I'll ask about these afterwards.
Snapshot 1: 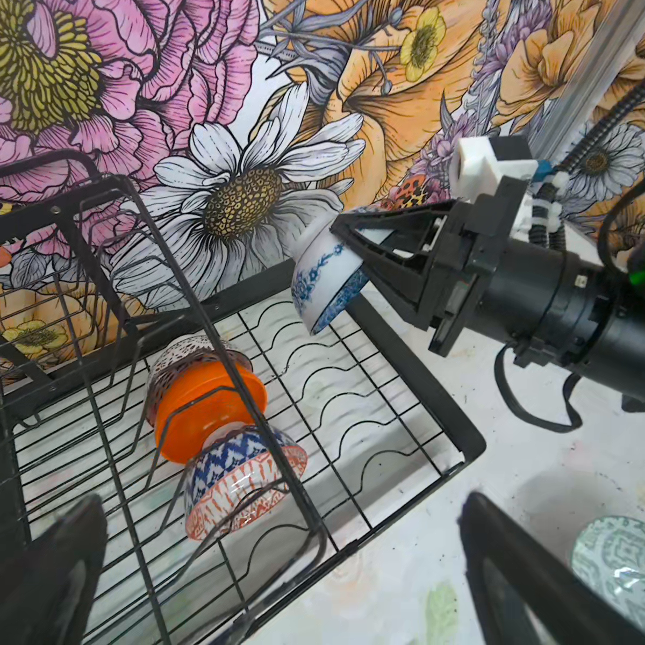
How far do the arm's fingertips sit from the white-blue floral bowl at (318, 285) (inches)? about 7.2 inches
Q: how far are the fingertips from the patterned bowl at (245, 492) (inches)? about 8.1 inches
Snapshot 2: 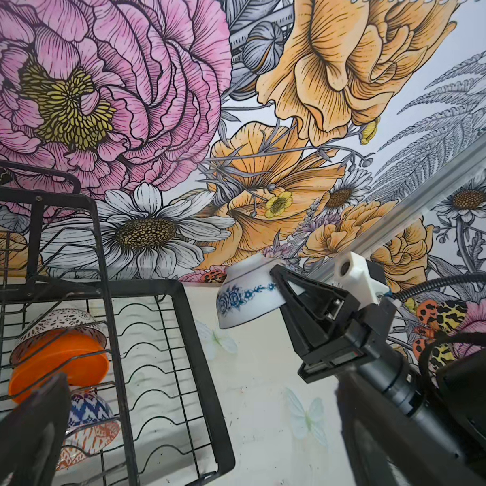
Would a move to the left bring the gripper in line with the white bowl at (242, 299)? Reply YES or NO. NO
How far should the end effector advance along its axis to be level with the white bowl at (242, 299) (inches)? about 6.6 inches
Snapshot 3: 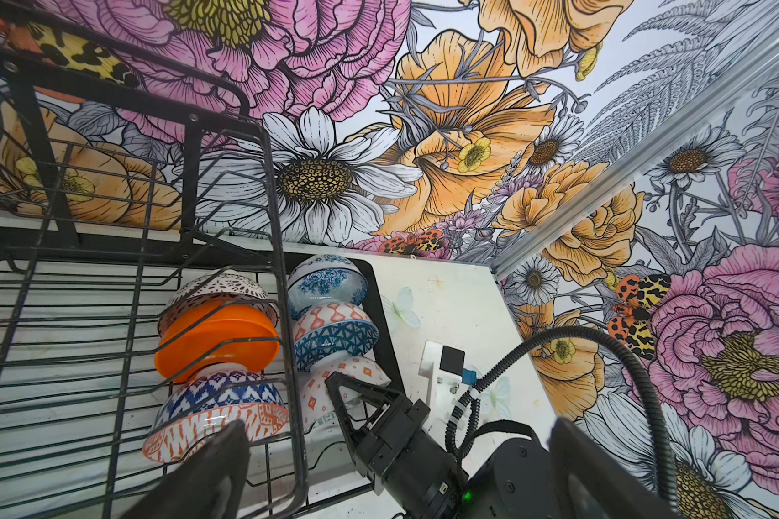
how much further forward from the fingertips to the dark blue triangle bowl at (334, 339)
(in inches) about 9.1 inches
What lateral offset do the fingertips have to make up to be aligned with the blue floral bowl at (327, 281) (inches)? left 4.2 inches
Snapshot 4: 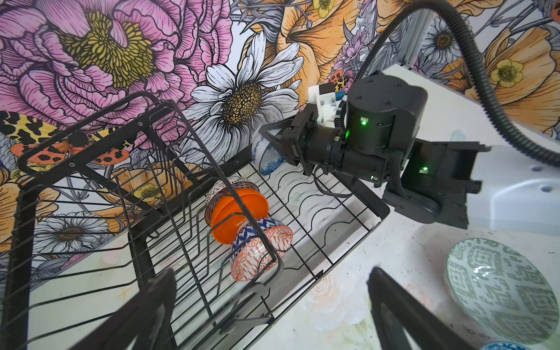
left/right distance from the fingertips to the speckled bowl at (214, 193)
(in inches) left 3.9 inches
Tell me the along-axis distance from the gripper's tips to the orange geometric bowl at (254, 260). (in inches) about 5.7 inches
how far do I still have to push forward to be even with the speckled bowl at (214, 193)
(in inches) about 9.1 inches
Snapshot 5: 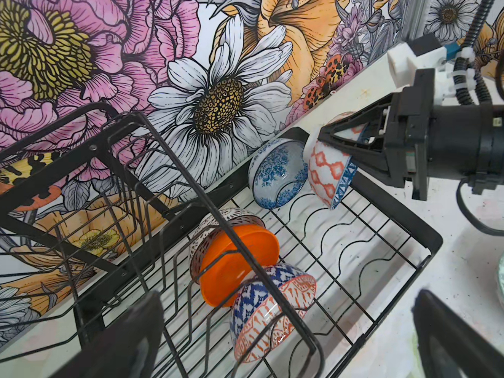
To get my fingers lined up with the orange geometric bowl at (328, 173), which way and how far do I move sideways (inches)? right 1.7 inches
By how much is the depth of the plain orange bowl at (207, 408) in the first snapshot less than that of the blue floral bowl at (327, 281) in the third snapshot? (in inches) 5.4 inches
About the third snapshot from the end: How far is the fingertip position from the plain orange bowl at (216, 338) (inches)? about 11.0 inches
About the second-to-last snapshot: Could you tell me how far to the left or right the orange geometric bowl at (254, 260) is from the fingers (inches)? left 1.0 inches
